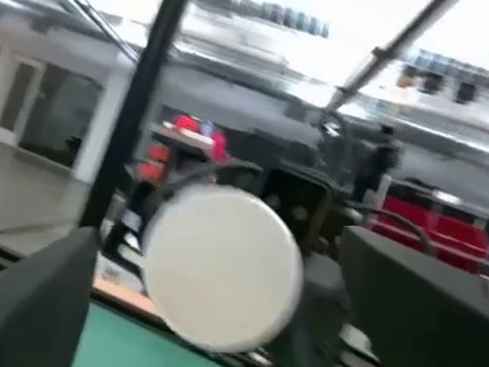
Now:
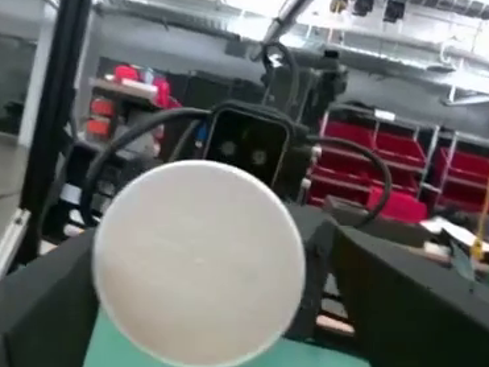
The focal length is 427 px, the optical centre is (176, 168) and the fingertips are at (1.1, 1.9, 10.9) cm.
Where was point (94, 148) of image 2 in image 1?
[154, 185]
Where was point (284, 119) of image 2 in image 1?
[328, 182]
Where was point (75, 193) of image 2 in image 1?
[134, 220]
